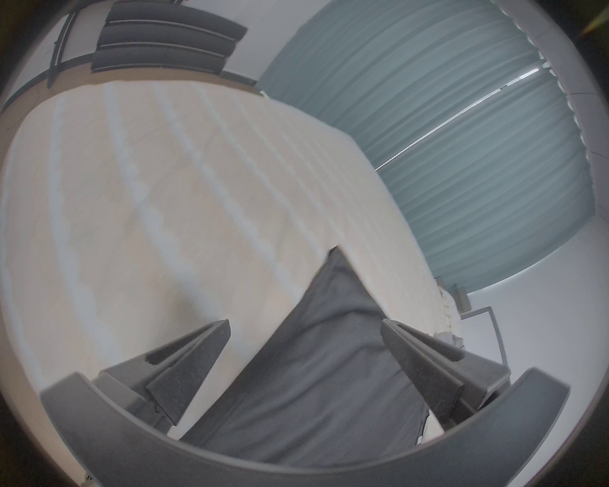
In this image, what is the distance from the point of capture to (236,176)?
18.8cm

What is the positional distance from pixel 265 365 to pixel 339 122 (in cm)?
170.9

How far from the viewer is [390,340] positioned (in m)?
0.074

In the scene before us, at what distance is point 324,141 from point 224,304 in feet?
1.919

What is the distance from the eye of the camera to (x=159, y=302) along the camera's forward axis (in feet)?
0.301

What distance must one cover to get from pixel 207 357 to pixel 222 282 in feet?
0.243

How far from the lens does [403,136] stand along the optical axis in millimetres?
1085

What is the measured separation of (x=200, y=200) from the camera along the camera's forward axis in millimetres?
144

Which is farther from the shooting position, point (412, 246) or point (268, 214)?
point (412, 246)

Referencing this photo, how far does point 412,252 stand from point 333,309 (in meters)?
0.788

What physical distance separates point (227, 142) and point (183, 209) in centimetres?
13.1

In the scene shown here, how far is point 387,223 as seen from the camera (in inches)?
24.04

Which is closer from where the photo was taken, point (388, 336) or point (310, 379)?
point (388, 336)

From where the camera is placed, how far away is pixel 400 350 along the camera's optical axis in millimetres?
64

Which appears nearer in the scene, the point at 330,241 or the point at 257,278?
the point at 257,278

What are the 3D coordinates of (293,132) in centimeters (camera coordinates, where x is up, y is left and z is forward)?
(28.2, 2.6, 36.9)

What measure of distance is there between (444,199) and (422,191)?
0.224m

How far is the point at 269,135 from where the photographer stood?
281 millimetres

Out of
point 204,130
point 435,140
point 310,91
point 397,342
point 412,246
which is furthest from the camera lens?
point 310,91

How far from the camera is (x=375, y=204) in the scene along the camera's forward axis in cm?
59.9

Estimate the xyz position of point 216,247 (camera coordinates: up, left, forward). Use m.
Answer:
(-0.004, 0.080, 0.140)

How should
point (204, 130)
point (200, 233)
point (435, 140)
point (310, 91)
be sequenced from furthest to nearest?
point (310, 91) > point (435, 140) > point (204, 130) > point (200, 233)

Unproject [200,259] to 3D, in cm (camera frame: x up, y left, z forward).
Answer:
(-1.4, 8.8, 12.6)
